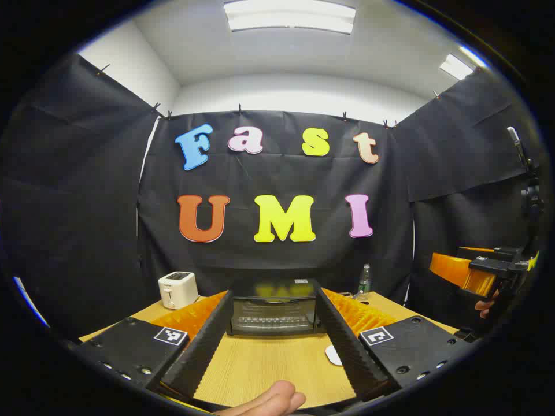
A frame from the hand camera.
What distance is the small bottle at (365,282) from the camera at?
67.4 centimetres.
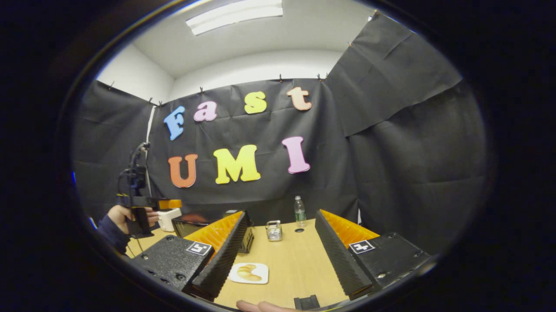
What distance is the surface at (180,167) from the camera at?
101.6 centimetres.
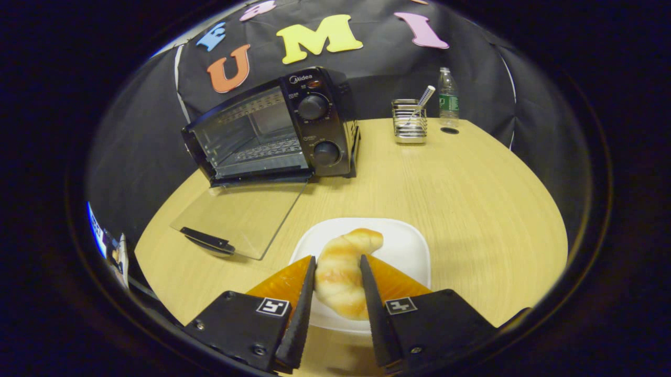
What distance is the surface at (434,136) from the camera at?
34.2 centimetres.
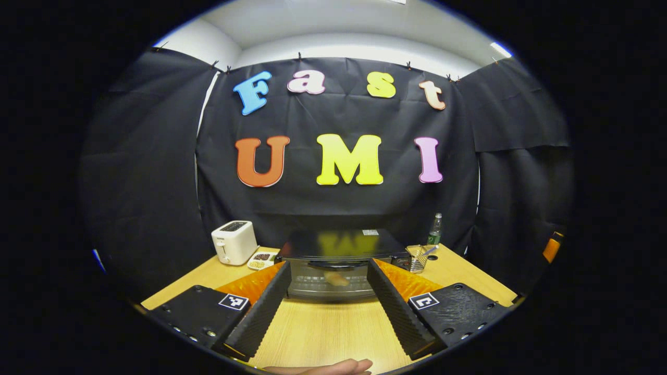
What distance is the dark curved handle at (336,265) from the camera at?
30.2 centimetres.
